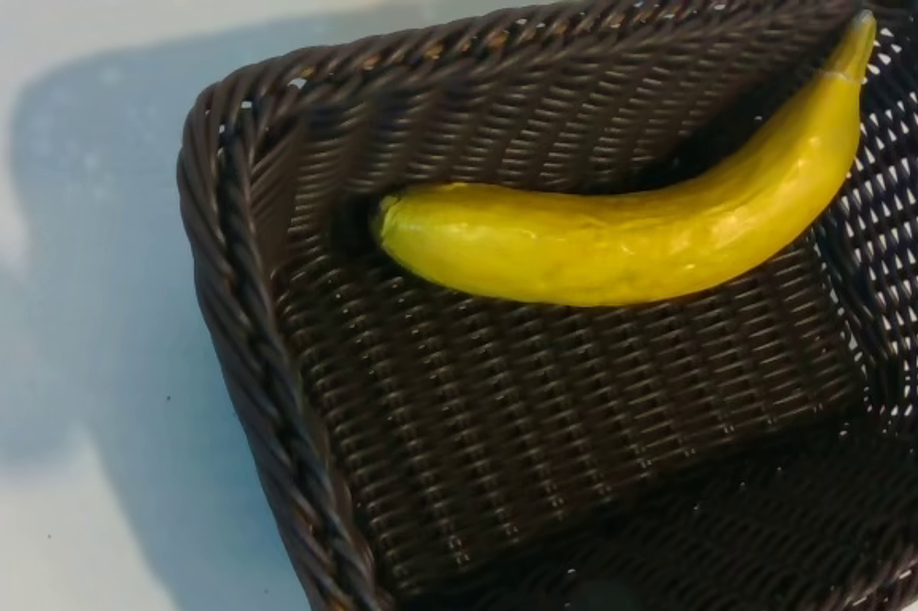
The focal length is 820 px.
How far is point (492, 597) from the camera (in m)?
0.26
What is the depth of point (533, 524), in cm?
27.5
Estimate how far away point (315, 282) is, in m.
0.26
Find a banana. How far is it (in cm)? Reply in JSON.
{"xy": [627, 239], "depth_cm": 25.2}
